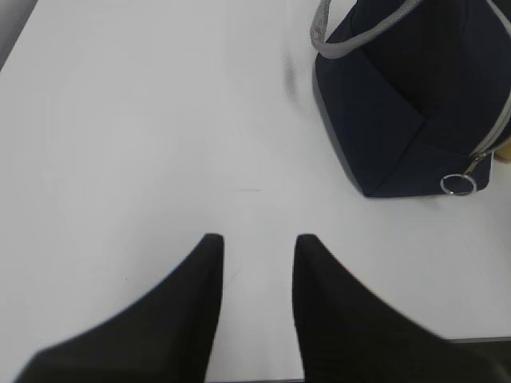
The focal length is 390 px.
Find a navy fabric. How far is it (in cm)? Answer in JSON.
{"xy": [413, 99], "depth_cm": 35.9}
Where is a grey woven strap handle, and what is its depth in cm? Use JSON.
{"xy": [330, 51], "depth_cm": 41.2}
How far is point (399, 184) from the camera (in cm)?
41.7
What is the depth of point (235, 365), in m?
0.335
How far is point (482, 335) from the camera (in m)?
0.345
